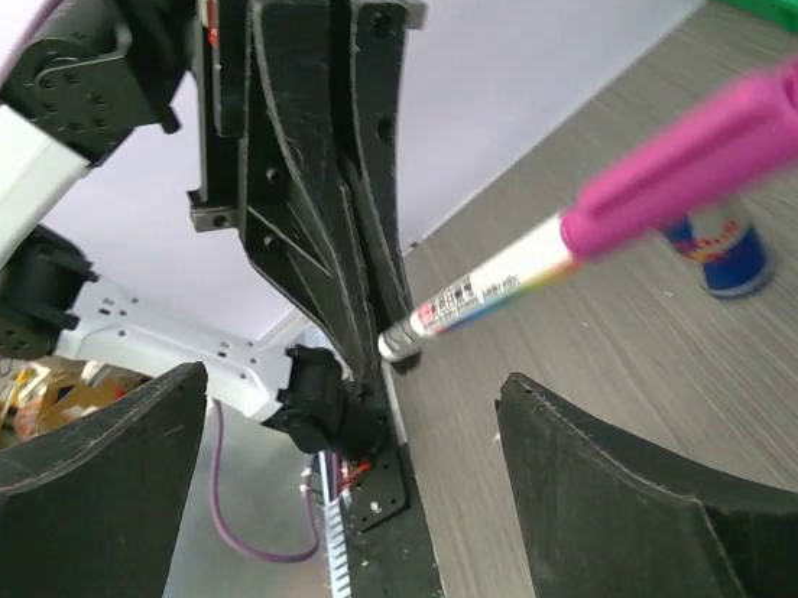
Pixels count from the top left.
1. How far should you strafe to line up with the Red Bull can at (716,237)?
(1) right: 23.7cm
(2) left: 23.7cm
1
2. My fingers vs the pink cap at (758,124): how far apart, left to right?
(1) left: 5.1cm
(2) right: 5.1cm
2
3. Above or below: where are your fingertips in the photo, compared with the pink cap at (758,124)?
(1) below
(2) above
1
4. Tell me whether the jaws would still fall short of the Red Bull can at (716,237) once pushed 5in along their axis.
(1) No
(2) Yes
2
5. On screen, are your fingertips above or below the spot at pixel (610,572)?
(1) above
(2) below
1
